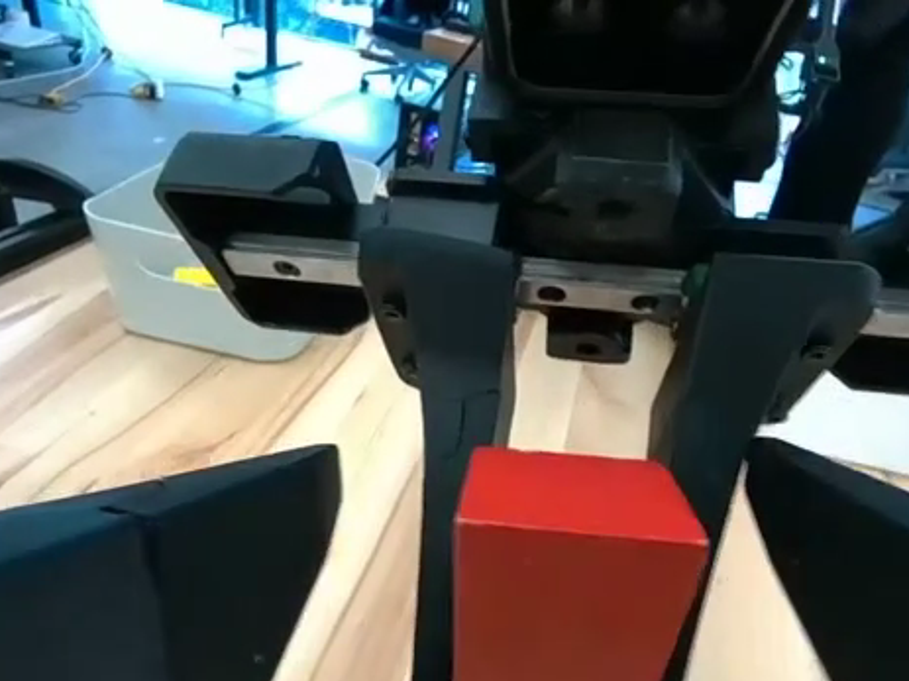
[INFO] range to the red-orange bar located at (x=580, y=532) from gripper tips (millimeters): 33
